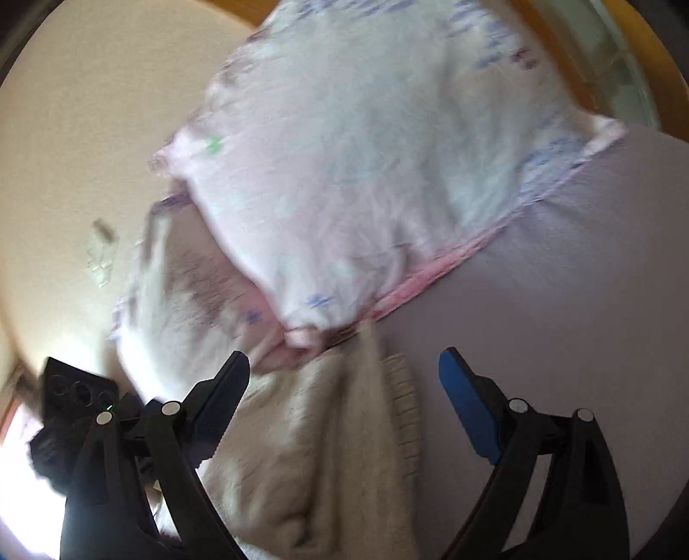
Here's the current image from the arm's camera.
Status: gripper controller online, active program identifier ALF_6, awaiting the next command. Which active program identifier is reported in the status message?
ALF_6

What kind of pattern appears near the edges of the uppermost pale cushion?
Blue and purple printed motifs

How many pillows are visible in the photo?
Two pillows

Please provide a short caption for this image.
A robotic gripper reaches towards a beige cloth and pale pillows on a grey bed.

So which is further, the spot seen at [366, 181] or the spot at [177, 208]?
The spot at [177, 208]

